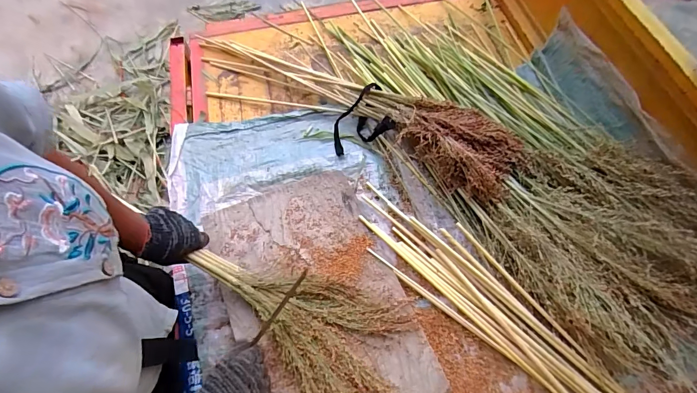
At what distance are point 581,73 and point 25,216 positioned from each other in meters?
1.023

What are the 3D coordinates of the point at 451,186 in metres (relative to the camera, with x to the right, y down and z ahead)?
(0.217, -0.022, 0.775)

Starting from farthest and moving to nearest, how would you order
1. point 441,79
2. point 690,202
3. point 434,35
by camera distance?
point 434,35, point 441,79, point 690,202

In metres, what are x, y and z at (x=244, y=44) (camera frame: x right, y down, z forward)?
(-0.284, -0.416, 1.007)

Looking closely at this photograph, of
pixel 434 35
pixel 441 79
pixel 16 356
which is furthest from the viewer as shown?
pixel 434 35

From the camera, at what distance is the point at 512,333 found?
0.661 m

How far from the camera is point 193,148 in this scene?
85.6cm

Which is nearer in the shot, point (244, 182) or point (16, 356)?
point (16, 356)

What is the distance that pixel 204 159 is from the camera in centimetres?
84.3

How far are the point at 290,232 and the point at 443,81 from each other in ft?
1.694

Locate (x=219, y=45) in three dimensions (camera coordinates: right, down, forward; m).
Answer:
(-0.348, -0.406, 0.989)

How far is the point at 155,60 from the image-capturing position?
1789 millimetres

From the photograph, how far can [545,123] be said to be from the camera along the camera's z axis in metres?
0.803

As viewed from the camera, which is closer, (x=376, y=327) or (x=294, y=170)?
(x=376, y=327)

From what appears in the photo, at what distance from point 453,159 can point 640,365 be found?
0.450m

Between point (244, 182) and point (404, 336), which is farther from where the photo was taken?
point (244, 182)

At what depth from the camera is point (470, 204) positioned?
2.469 feet

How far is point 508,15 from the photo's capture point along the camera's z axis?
1.069 meters

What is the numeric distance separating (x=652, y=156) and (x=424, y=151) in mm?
434

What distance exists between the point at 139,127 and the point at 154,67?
35.7cm

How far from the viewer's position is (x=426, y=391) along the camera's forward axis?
1.957 feet

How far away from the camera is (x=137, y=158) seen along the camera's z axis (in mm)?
1454

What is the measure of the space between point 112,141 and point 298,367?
133.6 cm
